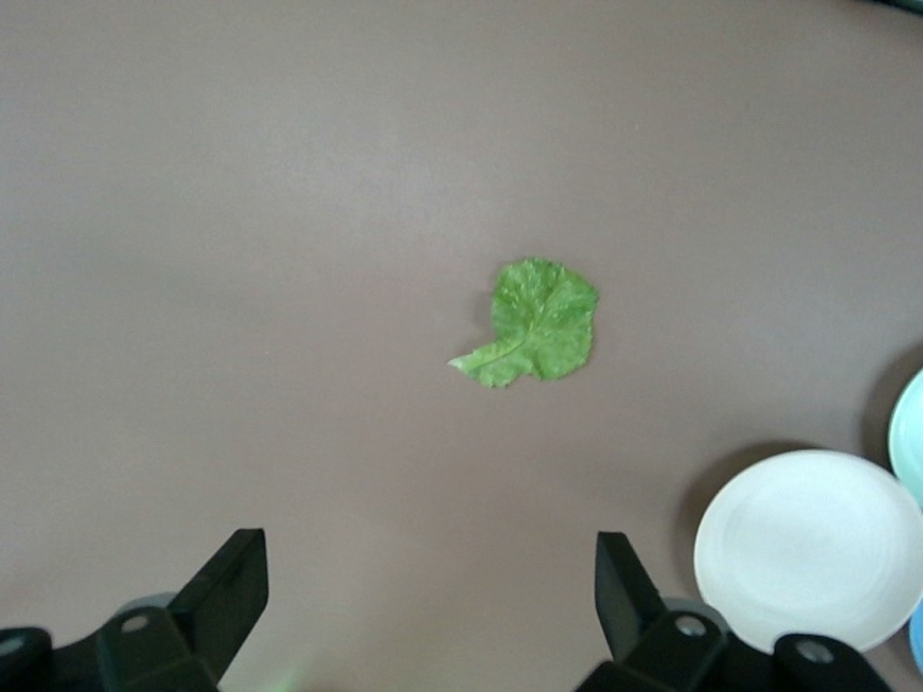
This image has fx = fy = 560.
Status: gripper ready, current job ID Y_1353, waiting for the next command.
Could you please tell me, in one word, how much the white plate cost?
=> Unknown
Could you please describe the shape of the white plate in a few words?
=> Round, like a circle
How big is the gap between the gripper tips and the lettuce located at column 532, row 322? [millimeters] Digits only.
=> 450
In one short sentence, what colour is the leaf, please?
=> The leaf is green.
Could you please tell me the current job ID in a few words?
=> Job ID Y_1353
